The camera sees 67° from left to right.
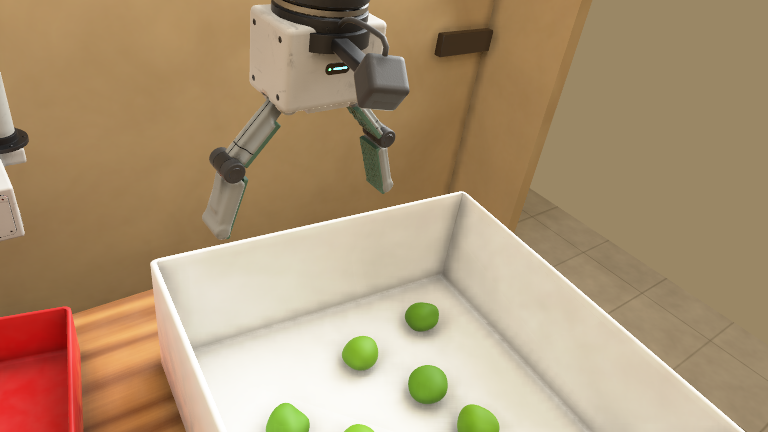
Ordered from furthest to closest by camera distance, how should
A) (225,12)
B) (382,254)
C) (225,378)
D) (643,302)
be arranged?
1. (643,302)
2. (225,12)
3. (382,254)
4. (225,378)

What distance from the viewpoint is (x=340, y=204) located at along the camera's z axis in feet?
7.143

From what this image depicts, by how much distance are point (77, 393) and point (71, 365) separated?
41 millimetres

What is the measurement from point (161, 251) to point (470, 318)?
1131mm

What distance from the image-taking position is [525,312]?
950 millimetres

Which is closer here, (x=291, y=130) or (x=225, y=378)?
(x=225, y=378)

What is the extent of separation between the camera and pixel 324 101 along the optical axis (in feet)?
1.275

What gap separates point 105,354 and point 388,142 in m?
0.651

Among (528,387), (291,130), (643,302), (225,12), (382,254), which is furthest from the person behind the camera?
(643,302)

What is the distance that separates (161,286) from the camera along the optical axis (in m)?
0.733

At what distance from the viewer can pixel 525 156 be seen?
2165 millimetres

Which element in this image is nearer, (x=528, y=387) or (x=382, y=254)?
(x=528, y=387)

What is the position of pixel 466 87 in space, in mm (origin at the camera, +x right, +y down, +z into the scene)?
(323, -503, 2260)

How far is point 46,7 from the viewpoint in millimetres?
1260

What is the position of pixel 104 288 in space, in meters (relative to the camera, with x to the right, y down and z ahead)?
(-0.840, 0.218, 1.737)

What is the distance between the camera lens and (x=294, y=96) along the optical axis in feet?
1.219

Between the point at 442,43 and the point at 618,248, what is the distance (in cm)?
129.4

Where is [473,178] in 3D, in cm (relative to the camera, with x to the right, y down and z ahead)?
(37.4, -15.7, 241.4)

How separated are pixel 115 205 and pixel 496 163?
1.385m

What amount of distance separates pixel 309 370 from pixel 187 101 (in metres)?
0.973

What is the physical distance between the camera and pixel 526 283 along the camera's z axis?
0.934 meters

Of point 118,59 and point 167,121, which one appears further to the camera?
point 167,121

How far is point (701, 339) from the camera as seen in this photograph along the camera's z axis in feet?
7.195
